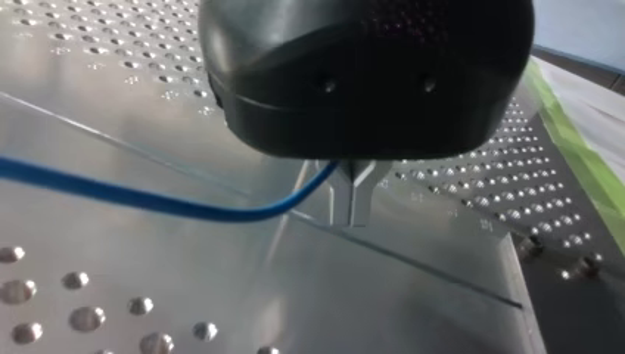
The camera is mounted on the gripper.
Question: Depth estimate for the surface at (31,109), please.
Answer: 185 mm.

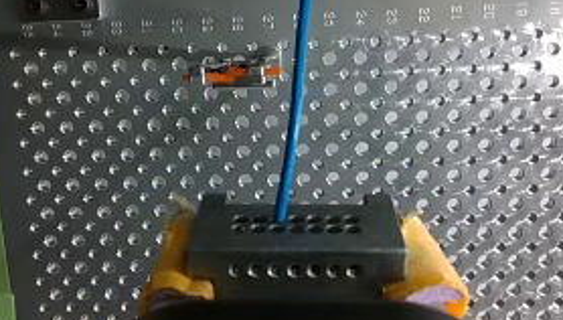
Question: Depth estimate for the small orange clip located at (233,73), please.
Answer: 246 mm.

